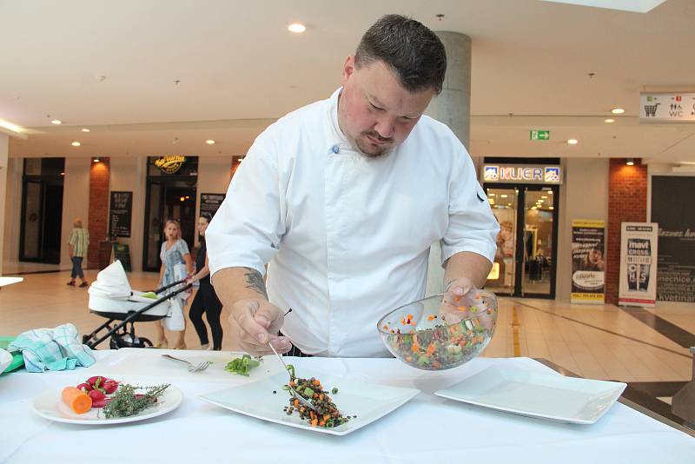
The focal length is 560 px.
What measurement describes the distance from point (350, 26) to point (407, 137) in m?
3.99

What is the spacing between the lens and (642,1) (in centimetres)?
443

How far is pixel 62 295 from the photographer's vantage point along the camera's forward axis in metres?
9.44

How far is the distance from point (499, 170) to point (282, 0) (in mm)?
8494

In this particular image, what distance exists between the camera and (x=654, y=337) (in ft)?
25.3

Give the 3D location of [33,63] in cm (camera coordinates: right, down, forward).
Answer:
(-371, -199, 667)

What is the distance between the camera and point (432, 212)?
59.7 inches

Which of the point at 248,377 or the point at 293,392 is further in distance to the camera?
the point at 248,377

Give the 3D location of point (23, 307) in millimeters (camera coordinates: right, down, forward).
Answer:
(-4504, 1046, 7855)

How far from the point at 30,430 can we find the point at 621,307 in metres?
12.2

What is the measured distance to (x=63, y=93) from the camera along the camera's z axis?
26.4ft

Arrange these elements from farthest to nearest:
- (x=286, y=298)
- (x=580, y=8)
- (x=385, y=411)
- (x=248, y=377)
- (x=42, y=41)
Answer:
(x=42, y=41) → (x=580, y=8) → (x=286, y=298) → (x=248, y=377) → (x=385, y=411)

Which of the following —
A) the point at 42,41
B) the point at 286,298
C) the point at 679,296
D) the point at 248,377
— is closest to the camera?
the point at 248,377

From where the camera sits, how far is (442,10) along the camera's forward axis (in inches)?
182

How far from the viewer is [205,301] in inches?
224

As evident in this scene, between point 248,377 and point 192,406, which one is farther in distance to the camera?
point 248,377

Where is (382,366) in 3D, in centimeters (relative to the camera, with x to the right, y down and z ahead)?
(9, 34, 141)

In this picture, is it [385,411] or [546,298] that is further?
[546,298]

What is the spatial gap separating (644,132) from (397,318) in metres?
9.08

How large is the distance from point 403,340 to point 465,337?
4.8 inches

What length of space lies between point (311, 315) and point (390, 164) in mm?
460

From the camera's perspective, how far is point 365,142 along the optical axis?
1384mm

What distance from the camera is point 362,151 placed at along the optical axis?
1450 mm
